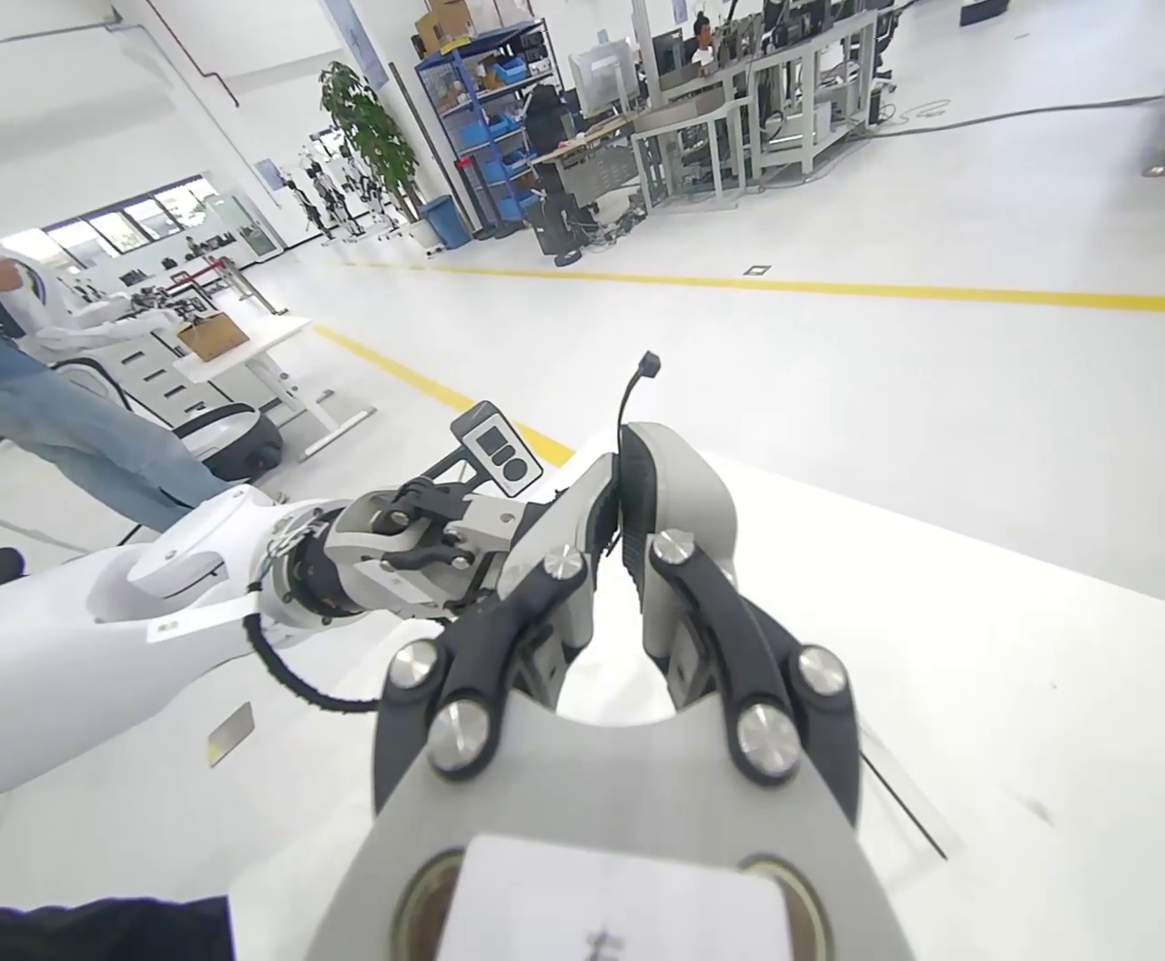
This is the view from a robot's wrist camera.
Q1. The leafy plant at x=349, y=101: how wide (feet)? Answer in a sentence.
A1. It's about 1.7 feet across.

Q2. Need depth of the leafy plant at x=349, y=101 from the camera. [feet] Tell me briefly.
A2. Roughly 13.7 feet from the viewpoint.

